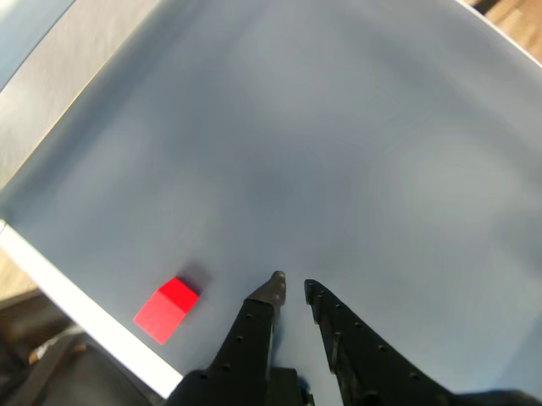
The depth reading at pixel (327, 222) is 16.7 cm.
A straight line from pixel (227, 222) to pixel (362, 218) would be 10.8 cm long.
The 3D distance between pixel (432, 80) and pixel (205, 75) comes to 17.9 cm.
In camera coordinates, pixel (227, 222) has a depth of 16.5 cm.
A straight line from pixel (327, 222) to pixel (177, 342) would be 15.4 cm long.
